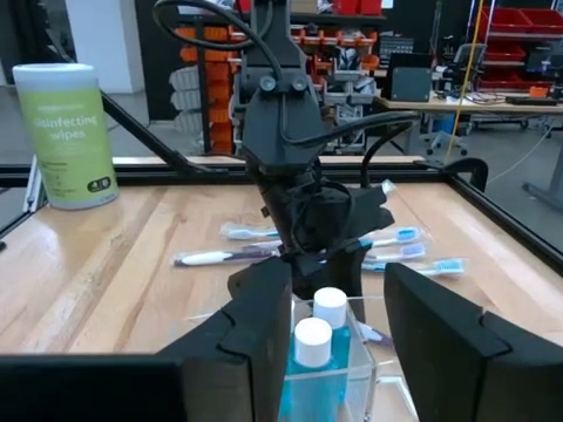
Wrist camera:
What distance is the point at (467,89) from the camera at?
The depth of the point at (467,89) is 2589 mm.
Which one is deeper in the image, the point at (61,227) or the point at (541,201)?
Depth comparison of the point at (541,201) and the point at (61,227): the farther is the point at (541,201).
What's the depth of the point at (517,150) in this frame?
In this image, the depth of the point at (517,150) is roughly 3855 mm.
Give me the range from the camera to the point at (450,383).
The point at (450,383) is at a depth of 66 mm.
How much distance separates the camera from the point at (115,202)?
Looking through the camera, the point at (115,202) is about 638 mm away.
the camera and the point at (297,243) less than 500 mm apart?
Yes
